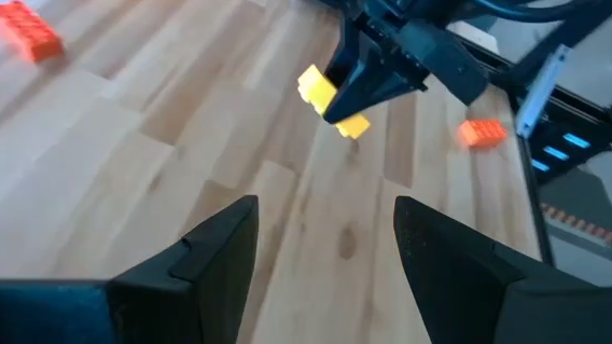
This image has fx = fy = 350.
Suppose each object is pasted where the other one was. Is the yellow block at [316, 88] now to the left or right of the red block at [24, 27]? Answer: left
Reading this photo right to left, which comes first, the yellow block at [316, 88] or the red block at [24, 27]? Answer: the yellow block
